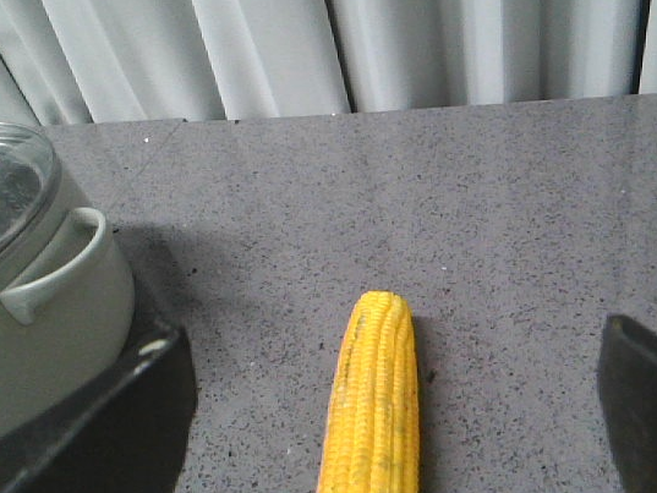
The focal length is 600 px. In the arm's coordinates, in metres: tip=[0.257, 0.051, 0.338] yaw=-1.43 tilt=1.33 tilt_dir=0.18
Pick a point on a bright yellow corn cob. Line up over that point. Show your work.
Bright yellow corn cob: at (372, 437)
Going straight down, the gripper lands: below the image
Offset right in the image ≈ -0.039 m
Offset up in the image ≈ 0.100 m
Image right, in the arm's axes = (cos(yaw), sin(yaw)) = (cos(-1.43), sin(-1.43)) = (0.140, -0.990)
Image up, in the arm's axes = (-sin(yaw), cos(yaw)) = (0.990, 0.140)
Move = offset right * image right + offset up * image up = -0.039 * (0.140, -0.990) + 0.100 * (0.990, 0.140) = (0.094, 0.053) m
Goal = tip + move = (0.257, 0.051) + (0.094, 0.053) = (0.351, 0.104) m
Length of the move = sqrt(0.094^2 + 0.053^2) = 0.108 m
Already lined up (within 0.02 m)? 0.108 >= 0.02, so no
